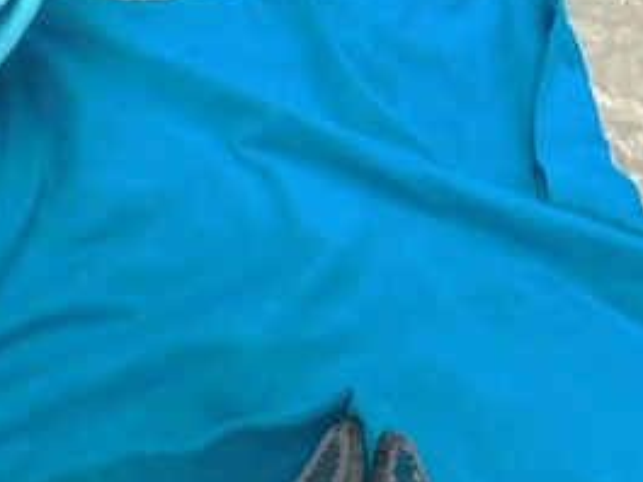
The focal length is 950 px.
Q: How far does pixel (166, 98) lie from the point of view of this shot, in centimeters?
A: about 37.3 cm
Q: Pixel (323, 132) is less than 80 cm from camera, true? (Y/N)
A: Y
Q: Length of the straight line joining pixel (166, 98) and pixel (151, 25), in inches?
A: about 1.4 in
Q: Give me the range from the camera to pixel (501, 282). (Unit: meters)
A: about 0.404 m
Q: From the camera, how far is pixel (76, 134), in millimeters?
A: about 357 mm
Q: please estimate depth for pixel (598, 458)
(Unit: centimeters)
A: about 38.9 cm
